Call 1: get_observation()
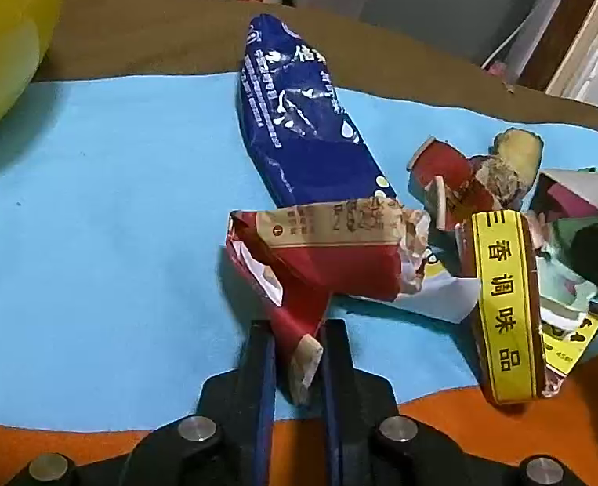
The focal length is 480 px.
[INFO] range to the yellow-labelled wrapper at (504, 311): 13.3 centimeters.
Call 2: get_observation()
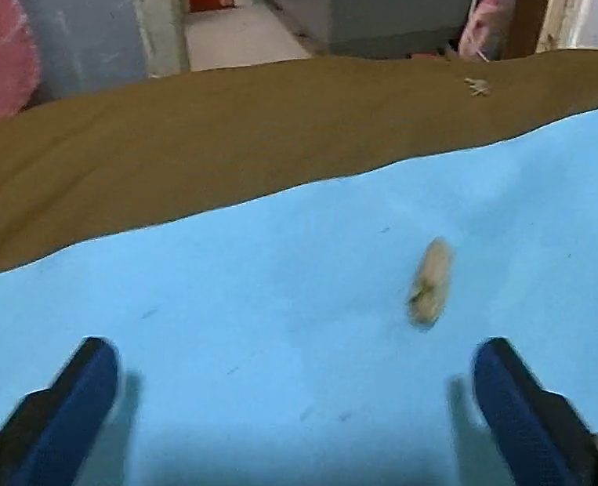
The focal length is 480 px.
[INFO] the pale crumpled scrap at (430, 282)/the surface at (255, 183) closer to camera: The pale crumpled scrap at (430, 282).
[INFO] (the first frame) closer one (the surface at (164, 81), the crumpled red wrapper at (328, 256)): The crumpled red wrapper at (328, 256).
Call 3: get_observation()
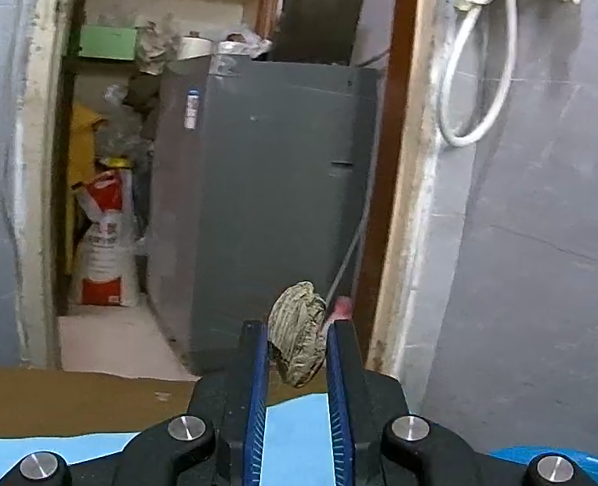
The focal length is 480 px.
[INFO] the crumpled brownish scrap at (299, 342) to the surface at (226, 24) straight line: 213.8 centimeters.
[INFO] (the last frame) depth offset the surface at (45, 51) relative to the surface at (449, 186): -36.2 centimeters.
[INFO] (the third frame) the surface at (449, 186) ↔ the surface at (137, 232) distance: 113.5 centimeters.
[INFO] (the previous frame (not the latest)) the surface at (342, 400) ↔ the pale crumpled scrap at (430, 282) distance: 4.4 centimeters.
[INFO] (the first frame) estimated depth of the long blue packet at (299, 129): 17.6 centimeters.
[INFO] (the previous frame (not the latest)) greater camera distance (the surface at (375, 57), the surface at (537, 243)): The surface at (375, 57).
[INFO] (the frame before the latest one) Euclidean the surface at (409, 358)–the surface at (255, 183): 8.2 centimeters.
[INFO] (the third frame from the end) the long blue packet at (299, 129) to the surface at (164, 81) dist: 6.7 centimeters.
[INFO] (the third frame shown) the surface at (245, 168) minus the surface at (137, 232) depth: -48.5 centimeters.
